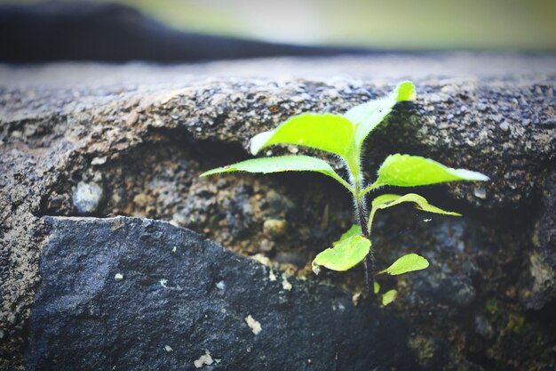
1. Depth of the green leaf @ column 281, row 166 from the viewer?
~115 mm
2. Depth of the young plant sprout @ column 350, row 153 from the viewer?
~118 mm
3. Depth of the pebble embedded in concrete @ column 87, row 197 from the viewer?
~140 mm
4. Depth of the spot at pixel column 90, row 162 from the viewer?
~143 mm
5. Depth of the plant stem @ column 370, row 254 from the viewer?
~130 mm
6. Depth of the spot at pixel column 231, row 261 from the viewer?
~136 mm
